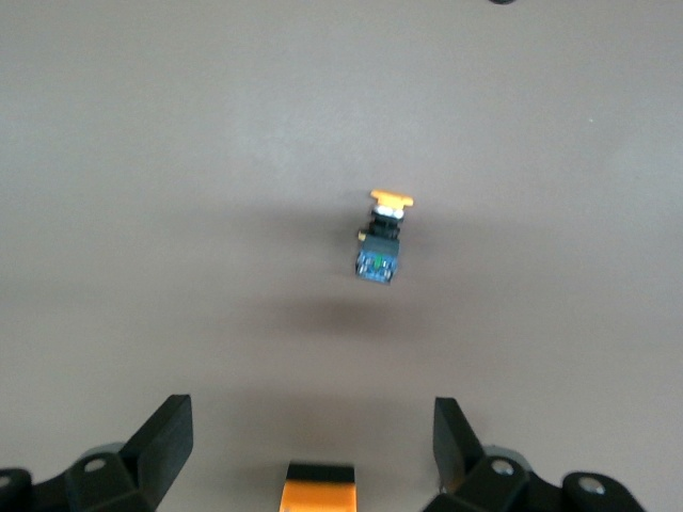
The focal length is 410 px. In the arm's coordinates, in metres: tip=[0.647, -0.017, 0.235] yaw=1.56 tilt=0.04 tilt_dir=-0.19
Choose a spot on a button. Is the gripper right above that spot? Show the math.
Button: pixel (384, 238)
Going straight down, the gripper lands at: (332, 281)
Gap right in the image ≈ 0.048 m
Gap up in the image ≈ 0.044 m
Image right, in the arm's axes = (cos(yaw), sin(yaw)) = (cos(1.56), sin(1.56)) = (0.011, 1.000)
Image up, in the arm's axes = (-sin(yaw), cos(yaw)) = (-1.000, 0.011)
Move = gap right × image right + gap up × image up = 0.048 × (0.011, 1.000) + 0.044 × (-1.000, 0.011) = (-0.043, 0.048) m
New position = tip + move = (0.647, -0.017) + (-0.043, 0.048) = (0.604, 0.031) m
Length of the move = √((-0.043)² + 0.048²) = 0.064 m
Lined up (within 0.02 m)? 0.064 ≥ 0.02, so no
